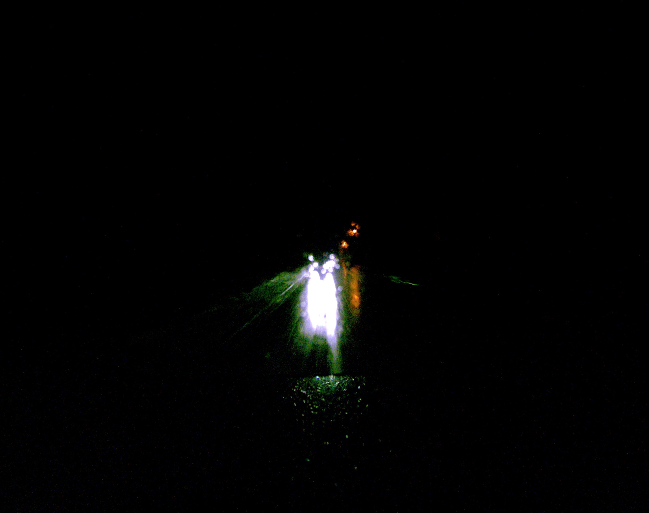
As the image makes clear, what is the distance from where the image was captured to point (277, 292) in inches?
419

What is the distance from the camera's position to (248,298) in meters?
9.17

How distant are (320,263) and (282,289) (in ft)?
47.7

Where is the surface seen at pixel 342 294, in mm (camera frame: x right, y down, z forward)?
(755, 1594, 10244)

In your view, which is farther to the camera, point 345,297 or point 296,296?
point 296,296

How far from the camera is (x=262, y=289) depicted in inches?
452

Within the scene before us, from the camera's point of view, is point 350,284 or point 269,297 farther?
point 350,284

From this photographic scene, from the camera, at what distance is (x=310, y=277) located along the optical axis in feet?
61.7

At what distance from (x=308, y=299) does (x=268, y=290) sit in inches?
107

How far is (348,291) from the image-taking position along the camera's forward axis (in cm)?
1107

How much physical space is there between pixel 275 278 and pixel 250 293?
5.78m

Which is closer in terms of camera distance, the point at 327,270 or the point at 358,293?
the point at 358,293

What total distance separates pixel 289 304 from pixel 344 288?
4.54 meters

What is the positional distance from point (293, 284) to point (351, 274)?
8.54 meters

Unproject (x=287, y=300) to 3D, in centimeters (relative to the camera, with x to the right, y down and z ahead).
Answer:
(-151, 165, 905)

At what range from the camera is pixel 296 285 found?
13865 millimetres

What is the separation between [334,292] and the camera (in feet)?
35.8

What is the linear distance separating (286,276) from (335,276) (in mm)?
4131

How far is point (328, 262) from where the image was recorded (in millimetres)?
26877

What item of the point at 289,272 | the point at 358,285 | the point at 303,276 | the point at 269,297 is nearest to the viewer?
the point at 269,297

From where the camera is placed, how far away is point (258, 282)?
14.3 m

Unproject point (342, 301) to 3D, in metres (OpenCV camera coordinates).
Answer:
(0.64, 1.61, 8.67)

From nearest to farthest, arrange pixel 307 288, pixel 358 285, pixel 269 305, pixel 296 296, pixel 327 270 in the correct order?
1. pixel 269 305
2. pixel 296 296
3. pixel 307 288
4. pixel 358 285
5. pixel 327 270
